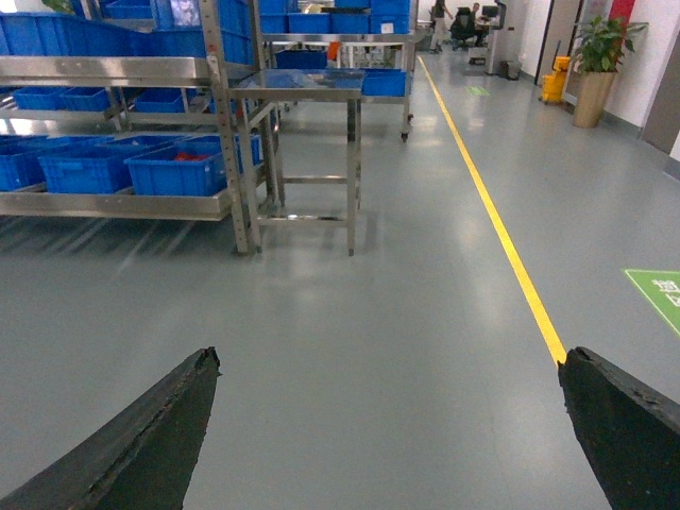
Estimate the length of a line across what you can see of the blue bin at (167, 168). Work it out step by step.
Real size ≈ 40.1 cm
Edge pixels: (129, 168), (224, 168)
Apparent size = 224 - 129 = 95 px
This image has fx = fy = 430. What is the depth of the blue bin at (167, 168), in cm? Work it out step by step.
Depth = focal length · real size / apparent size = 430 · 40.1 / 95 = 181.5 cm
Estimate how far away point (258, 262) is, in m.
2.077
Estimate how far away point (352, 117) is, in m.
1.758
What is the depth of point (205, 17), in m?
1.579
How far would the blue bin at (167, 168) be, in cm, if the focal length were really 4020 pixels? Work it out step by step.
Depth = focal length · real size / apparent size = 4020 · 40.1 / 95 = 1696.9 cm
